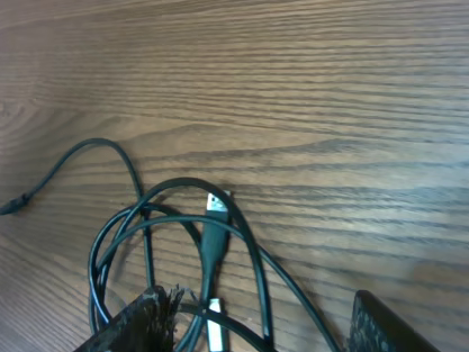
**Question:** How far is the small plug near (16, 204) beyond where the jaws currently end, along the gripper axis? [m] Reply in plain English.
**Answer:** The small plug near (16, 204) is 0.209m ahead.

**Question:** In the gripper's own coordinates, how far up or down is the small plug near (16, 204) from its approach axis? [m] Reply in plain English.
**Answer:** Go 0.088m down.

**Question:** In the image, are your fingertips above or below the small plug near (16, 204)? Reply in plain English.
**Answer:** In the image, the fingertips are below the small plug near (16, 204).

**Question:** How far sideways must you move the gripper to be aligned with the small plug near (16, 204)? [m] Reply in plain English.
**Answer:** Roughly 0.225m left.

